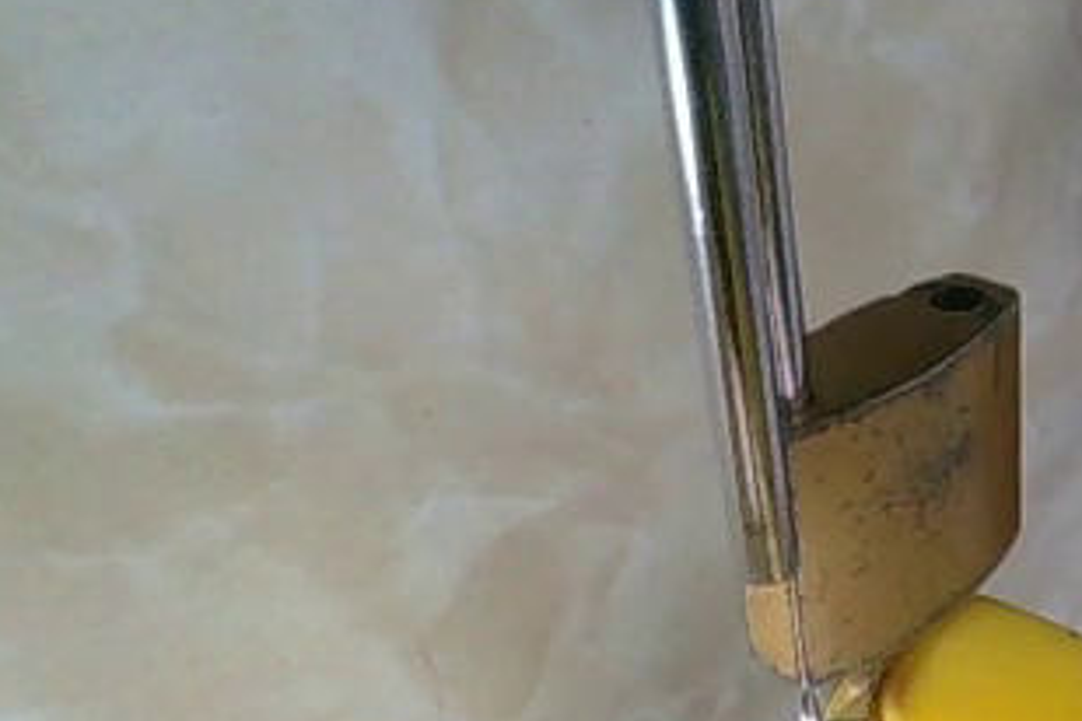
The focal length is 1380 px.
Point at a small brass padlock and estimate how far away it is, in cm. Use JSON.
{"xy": [905, 428], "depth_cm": 11.5}
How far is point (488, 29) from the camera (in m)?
0.135
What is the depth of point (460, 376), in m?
0.146
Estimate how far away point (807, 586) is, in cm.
11.6
